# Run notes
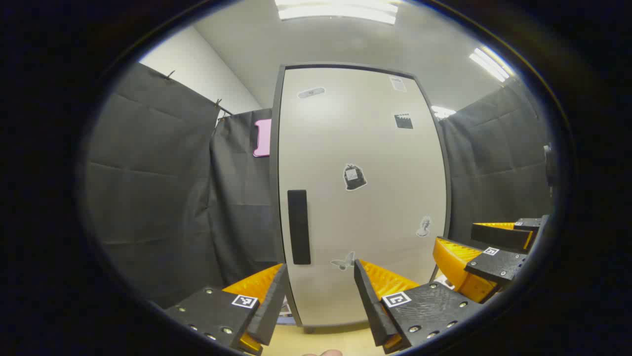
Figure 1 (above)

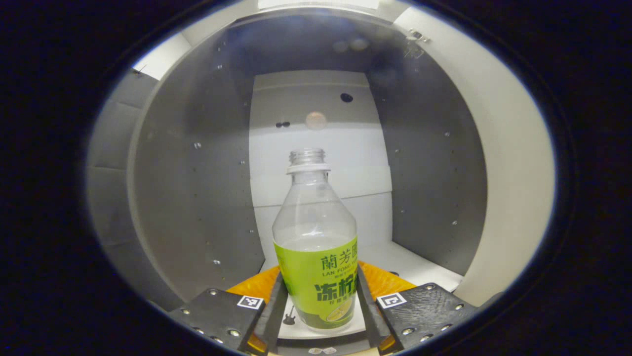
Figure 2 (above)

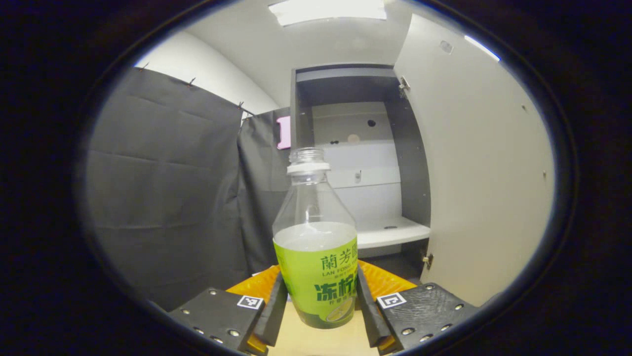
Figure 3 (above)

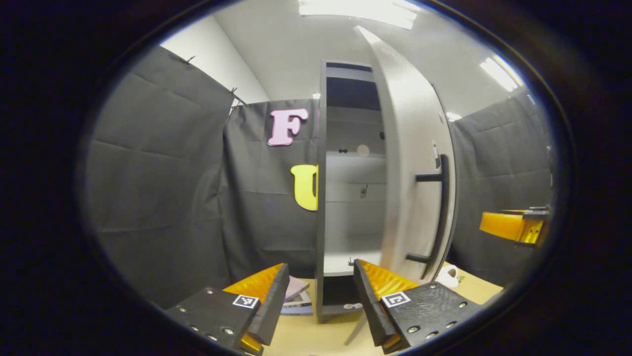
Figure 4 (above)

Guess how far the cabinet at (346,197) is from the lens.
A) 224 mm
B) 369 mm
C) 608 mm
C) 608 mm
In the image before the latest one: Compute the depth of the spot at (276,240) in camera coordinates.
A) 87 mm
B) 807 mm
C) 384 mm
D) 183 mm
A) 87 mm
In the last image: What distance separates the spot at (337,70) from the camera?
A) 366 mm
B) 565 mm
A) 366 mm
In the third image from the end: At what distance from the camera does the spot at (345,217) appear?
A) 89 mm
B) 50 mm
A) 89 mm
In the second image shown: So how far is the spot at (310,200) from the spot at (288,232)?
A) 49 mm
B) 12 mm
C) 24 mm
C) 24 mm
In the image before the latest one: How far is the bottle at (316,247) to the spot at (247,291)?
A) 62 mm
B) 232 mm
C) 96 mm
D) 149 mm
A) 62 mm
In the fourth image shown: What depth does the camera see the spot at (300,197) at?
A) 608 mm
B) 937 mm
B) 937 mm
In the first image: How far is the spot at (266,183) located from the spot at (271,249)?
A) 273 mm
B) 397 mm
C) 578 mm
A) 273 mm
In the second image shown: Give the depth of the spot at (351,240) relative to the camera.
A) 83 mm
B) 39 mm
A) 83 mm
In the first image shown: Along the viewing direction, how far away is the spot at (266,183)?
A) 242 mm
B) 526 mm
B) 526 mm
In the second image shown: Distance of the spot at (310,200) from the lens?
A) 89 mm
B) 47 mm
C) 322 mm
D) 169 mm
A) 89 mm
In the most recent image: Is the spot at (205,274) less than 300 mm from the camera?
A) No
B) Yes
A) No
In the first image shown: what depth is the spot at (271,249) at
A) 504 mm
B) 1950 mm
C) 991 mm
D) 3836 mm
A) 504 mm
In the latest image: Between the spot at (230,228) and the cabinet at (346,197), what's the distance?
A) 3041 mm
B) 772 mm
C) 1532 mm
B) 772 mm
